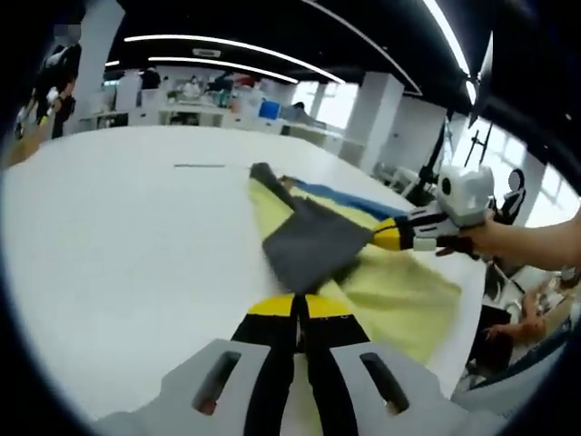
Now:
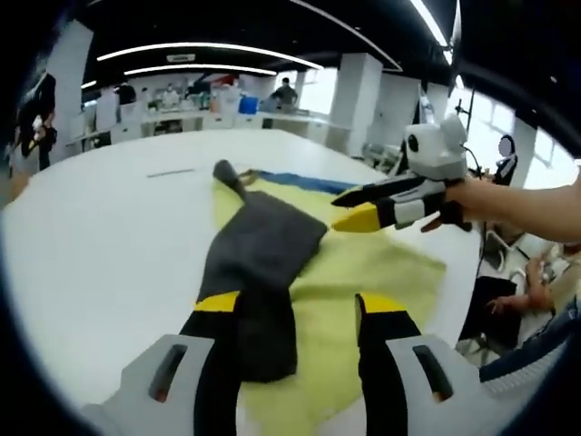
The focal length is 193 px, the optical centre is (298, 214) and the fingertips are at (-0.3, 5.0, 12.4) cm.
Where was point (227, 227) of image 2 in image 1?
[278, 230]
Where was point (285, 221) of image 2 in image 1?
[334, 232]
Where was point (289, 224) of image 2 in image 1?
[337, 235]
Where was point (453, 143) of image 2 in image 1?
[481, 195]
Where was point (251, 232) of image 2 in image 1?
[302, 238]
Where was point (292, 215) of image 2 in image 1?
[342, 227]
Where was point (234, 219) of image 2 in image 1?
[286, 223]
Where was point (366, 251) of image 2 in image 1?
[393, 267]
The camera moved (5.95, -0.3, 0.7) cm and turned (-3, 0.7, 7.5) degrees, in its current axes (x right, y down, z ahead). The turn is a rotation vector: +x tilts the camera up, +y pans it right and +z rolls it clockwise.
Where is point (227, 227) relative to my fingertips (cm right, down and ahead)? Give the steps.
Match in image 1: (278, 230)
Lens distortion: too large to triangulate
Depth ≈ 24.6 cm
Right of the camera ≈ -9.5 cm
Down from the camera ≈ 1.8 cm
From the fingertips = (right, down, depth) - fingertips = (-9.5, 1.8, 24.6) - (-0.3, 5.0, 12.4) = (-9.2, -3.2, 12.2) cm
Between the fingers? no
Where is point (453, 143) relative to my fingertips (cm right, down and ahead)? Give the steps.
Match in image 1: (481, 195)
Lens distortion: too large to triangulate
Depth ≈ 15.2 cm
Right of the camera ≈ 17.3 cm
Down from the camera ≈ -7.8 cm
From the fingertips = (right, down, depth) - fingertips = (17.3, -7.8, 15.2) - (-0.3, 5.0, 12.4) = (17.6, -12.8, 2.8) cm
Between the fingers? no
